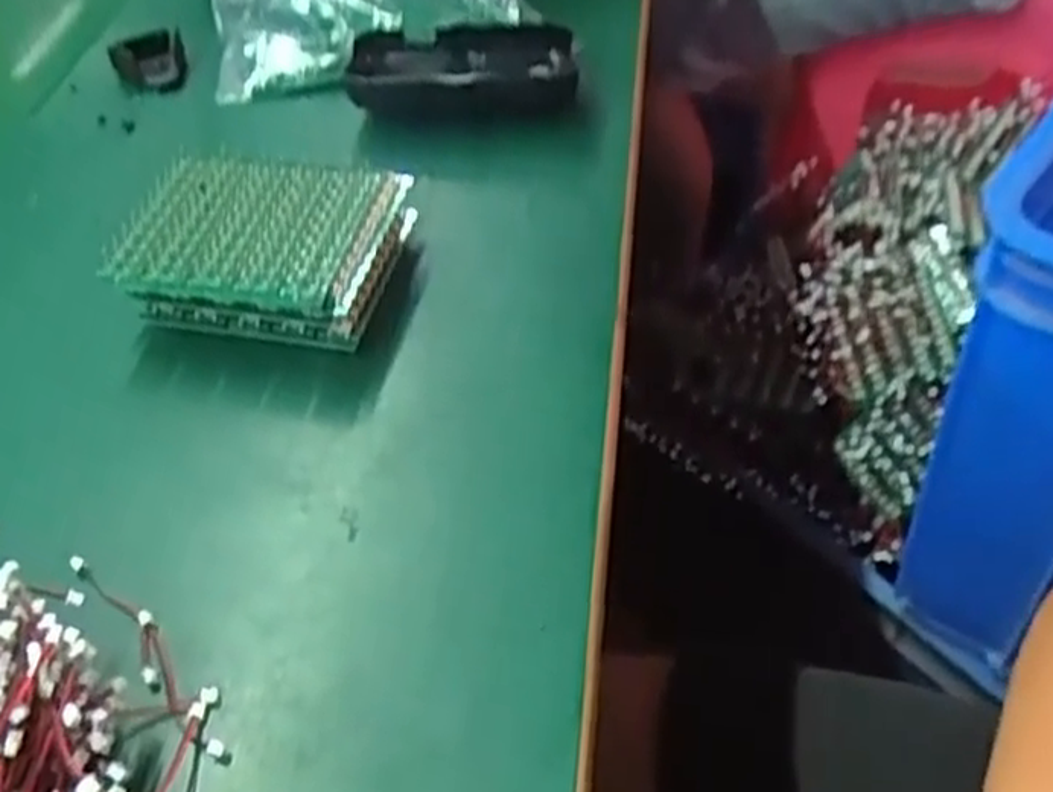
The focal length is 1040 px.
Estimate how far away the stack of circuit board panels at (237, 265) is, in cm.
40.9
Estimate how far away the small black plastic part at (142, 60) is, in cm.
53.9
